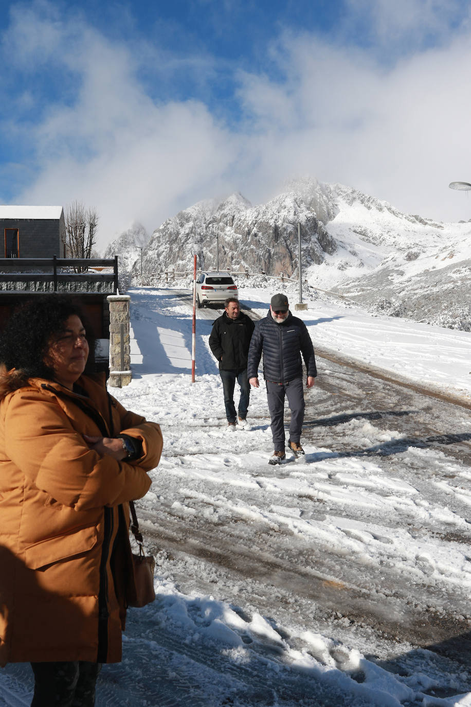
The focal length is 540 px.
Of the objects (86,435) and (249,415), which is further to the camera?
(249,415)

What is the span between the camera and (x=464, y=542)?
4.26 meters

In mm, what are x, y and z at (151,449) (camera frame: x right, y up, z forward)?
(-317, -362, 2021)

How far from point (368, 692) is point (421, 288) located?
1731 inches

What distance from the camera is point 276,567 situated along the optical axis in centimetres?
388

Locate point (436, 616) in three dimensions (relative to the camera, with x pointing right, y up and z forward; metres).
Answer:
(1.25, -1.62, 3.32)

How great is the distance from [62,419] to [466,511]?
429 cm

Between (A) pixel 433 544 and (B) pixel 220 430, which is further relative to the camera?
(B) pixel 220 430

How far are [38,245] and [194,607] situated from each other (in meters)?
29.8

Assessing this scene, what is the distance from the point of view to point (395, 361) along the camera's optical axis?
13.9m

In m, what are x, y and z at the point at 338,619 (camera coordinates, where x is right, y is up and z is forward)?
(0.63, -1.62, 3.28)

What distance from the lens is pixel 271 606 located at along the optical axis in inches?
133

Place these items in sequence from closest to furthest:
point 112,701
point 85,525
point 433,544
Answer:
point 85,525 → point 112,701 → point 433,544

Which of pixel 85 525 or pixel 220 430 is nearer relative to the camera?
pixel 85 525

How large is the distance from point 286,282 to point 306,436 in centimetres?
3055

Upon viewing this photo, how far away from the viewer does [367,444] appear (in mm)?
7051

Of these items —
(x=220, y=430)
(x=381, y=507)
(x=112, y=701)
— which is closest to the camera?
(x=112, y=701)

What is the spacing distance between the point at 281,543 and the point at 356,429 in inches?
153

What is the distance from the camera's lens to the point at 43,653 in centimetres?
172

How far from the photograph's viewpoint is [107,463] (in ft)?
5.87

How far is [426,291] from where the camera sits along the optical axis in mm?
40594

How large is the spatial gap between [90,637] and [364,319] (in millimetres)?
20878

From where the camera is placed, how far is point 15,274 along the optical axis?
11500 mm
